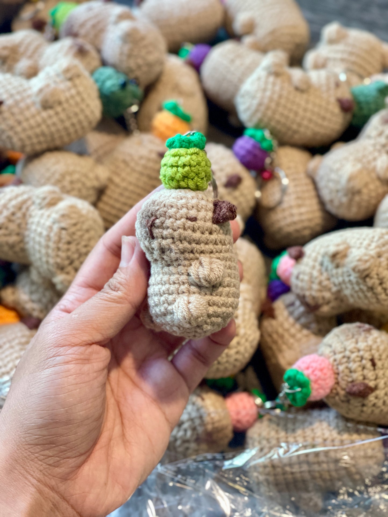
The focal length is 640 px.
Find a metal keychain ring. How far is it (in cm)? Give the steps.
Position in the image: (283, 185)
Edges: (260, 202), (285, 172)
Apparent size = √((285 − 260)² + (202 − 172)²) = 39 px
True size ≈ 2.6 cm
Distance = focal length × true size ÷ apparent size = 640 × 2.6 ÷ 39 = 42.7 cm
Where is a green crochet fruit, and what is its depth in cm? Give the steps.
Position in the image: (116, 91)
Edges: (100, 66), (127, 107)
Apparent size = √((127 − 100)² + (107 − 66)²) = 49 px
True size ≈ 3.3 cm
Distance = focal length × true size ÷ apparent size = 640 × 3.3 ÷ 49 = 43.1 cm
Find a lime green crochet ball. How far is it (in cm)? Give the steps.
Position in the image: (186, 162)
Edges: (184, 188), (188, 134)
Apparent size = √((188 − 184)² + (188 − 134)²) = 54 px
True size ≈ 2.5 cm
Distance = focal length × true size ÷ apparent size = 640 × 2.5 ÷ 54 = 29.6 cm
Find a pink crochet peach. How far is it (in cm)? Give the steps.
Position in the image: (317, 375)
Edges: (308, 355), (326, 395)
Apparent size = √((326 − 308)² + (395 − 355)²) = 44 px
True size ≈ 2.4 cm
Distance = focal length × true size ÷ apparent size = 640 × 2.4 ÷ 44 = 34.9 cm
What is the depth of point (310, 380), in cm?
34.9
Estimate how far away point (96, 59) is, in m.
0.43
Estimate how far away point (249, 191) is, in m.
0.42
